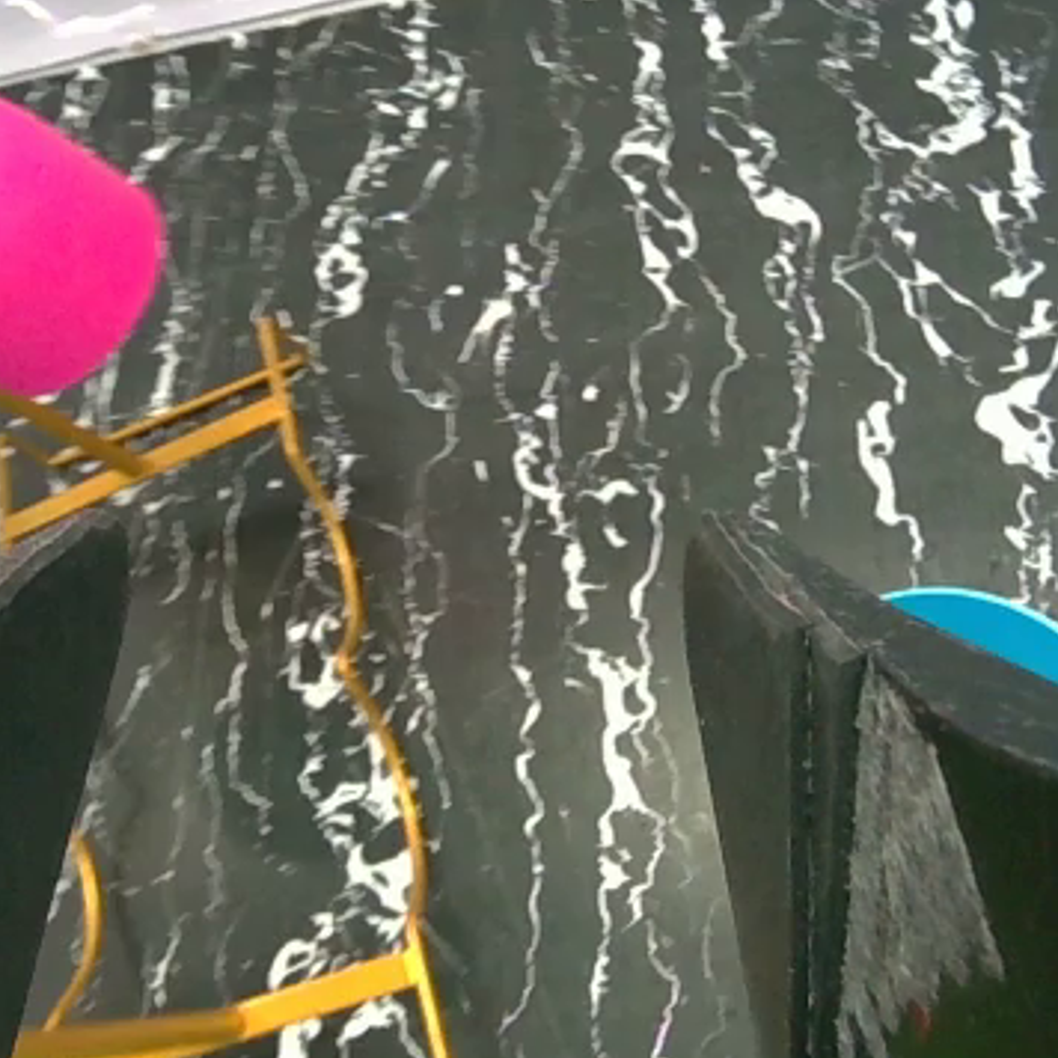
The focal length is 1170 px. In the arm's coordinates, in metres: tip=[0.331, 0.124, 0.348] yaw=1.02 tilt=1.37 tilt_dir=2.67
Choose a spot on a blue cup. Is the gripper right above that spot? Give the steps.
Blue cup: pixel (1035, 634)
Spot straight below the gripper: (745, 828)
Offset right in the image ≈ 0.092 m
Offset up in the image ≈ 0.021 m
Image right, in the arm's axes = (cos(yaw), sin(yaw)) = (cos(1.02), sin(1.02)) = (0.523, 0.852)
Image up, in the arm's axes = (-sin(yaw), cos(yaw)) = (-0.852, 0.523)
Move = offset right × image right + offset up × image up = 0.092 × (0.523, 0.852) + 0.021 × (-0.852, 0.523) = (0.030, 0.089) m
New position = tip + move = (0.331, 0.124) + (0.030, 0.089) = (0.361, 0.213) m
Distance to move = √(0.030² + 0.089²) = 0.094 m
Lined up (within 0.02 m)? 0.094 ≥ 0.02, so no
